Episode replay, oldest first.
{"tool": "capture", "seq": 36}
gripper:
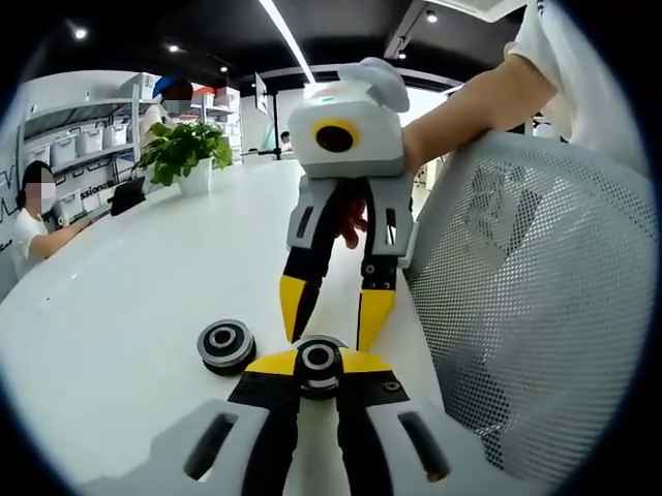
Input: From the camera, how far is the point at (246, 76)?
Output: 358.8 centimeters
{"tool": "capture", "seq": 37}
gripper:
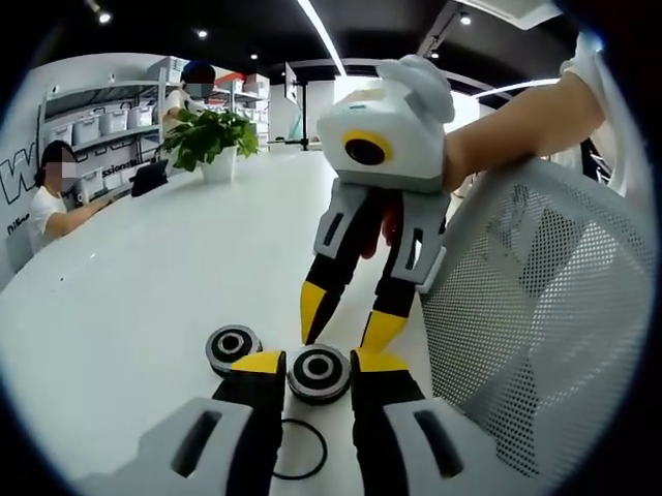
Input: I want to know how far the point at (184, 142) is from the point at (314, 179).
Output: 49.0 centimeters
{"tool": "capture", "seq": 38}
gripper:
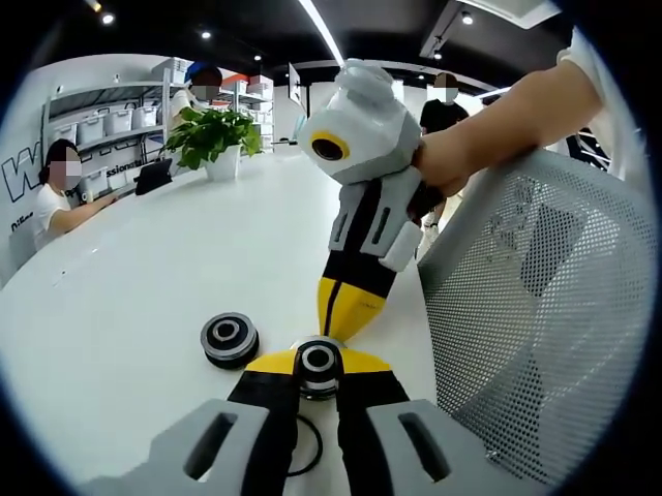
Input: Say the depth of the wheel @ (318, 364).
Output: 12.1 centimeters
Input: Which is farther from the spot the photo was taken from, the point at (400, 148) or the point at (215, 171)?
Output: The point at (215, 171)
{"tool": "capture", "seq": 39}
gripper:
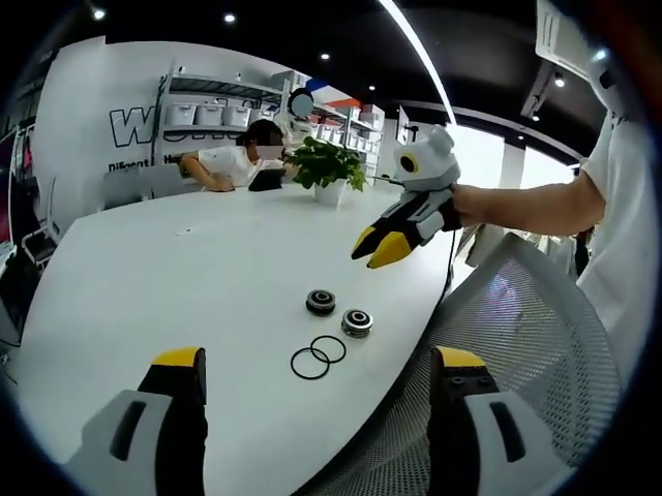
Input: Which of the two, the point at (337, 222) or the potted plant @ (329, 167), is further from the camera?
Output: The potted plant @ (329, 167)
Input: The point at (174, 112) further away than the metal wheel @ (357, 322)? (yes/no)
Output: Yes
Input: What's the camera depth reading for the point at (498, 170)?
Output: 388.0 centimeters
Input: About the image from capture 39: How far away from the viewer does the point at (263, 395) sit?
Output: 17.8 centimeters
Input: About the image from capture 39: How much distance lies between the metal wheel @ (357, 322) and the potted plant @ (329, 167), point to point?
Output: 77.0 centimeters
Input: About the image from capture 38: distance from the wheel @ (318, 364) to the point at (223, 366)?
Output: 6.6 centimeters
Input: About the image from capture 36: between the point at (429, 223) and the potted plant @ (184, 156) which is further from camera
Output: The potted plant @ (184, 156)
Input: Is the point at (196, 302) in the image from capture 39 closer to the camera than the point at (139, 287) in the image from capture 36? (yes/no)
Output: No
